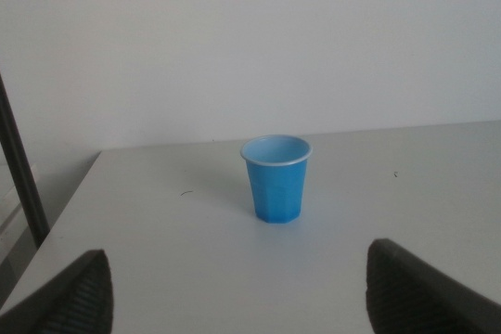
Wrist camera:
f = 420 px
(1) Measure the sideways offset of the dark pole at 1,121 from the jaws. Answer in a sentence.
Solution: That's 21.7 cm left.
(2) What's the z-distance of the dark pole at 1,121 from the camera? Tell me briefly.
Solution: Roughly 39.6 cm.
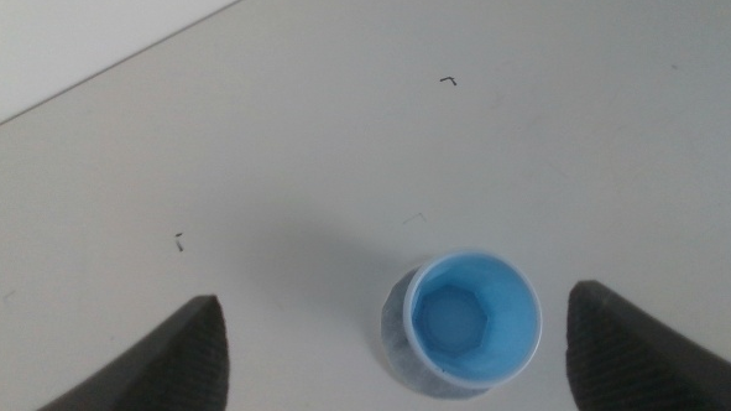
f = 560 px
(3) Measure the sideways offset of the cup at 473,322 from the jaws. Answer in a sentence.
Solution: That's 5.3 cm right.
(4) What's the z-distance of the cup at 473,322 from the camera? Tell me briefly.
Solution: Roughly 35.9 cm.
